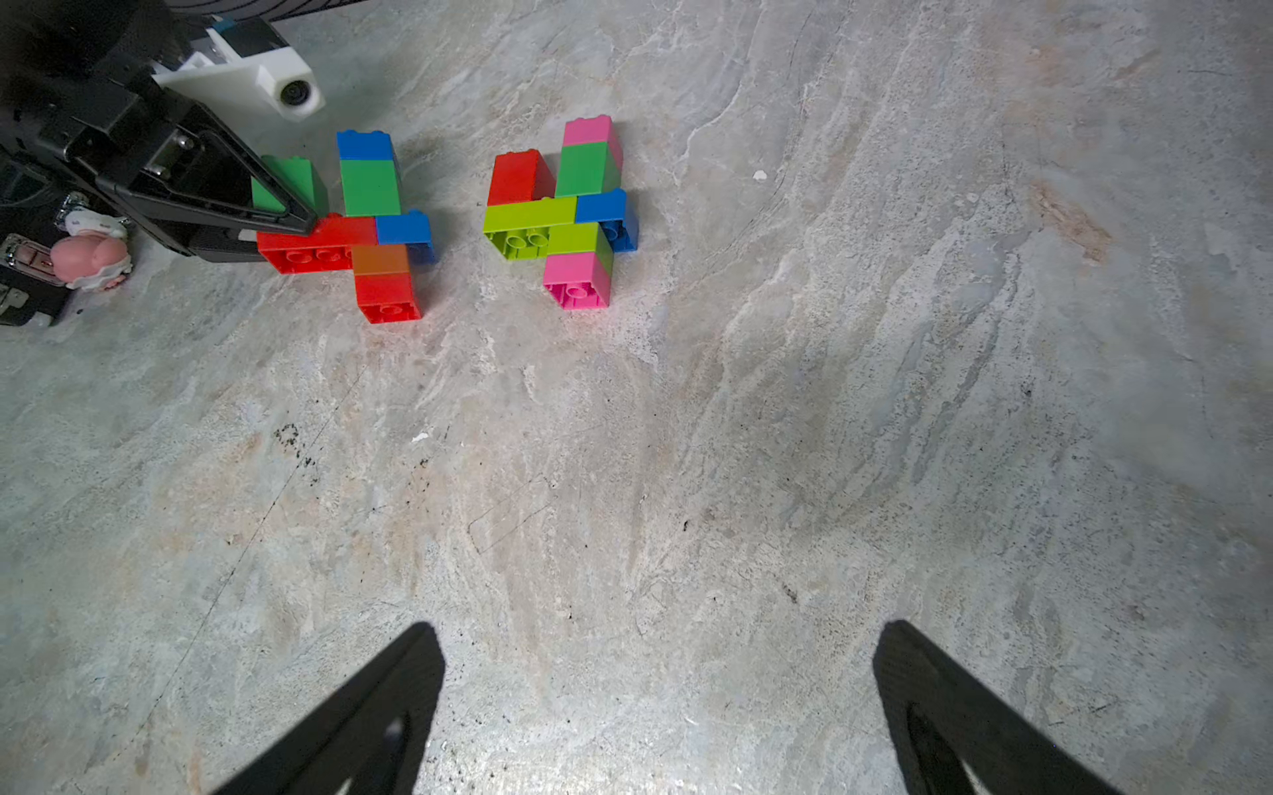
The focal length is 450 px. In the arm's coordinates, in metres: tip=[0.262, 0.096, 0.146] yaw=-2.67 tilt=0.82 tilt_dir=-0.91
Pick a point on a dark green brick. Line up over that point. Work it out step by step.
Dark green brick: at (292, 179)
Where the gripper would land: (706, 599)
Error right in the image ≈ -0.255 m
Error up in the image ≈ 0.233 m
Image right, in the arm's axes = (cos(yaw), sin(yaw)) = (cos(-2.67), sin(-2.67)) = (-0.891, -0.454)
Image up, in the arm's axes = (-sin(yaw), cos(yaw)) = (0.454, -0.891)
Move = error right * image right + error up * image up = -0.255 * (-0.891, -0.454) + 0.233 * (0.454, -0.891) = (0.333, -0.092) m
Target = tip + move = (0.262, 0.096) + (0.333, -0.092) = (0.595, 0.004) m
Distance to move = sqrt(0.333^2 + (-0.092)^2) = 0.345 m
Lined up to begin with (within 0.02 m)? 0.345 >= 0.02, so no
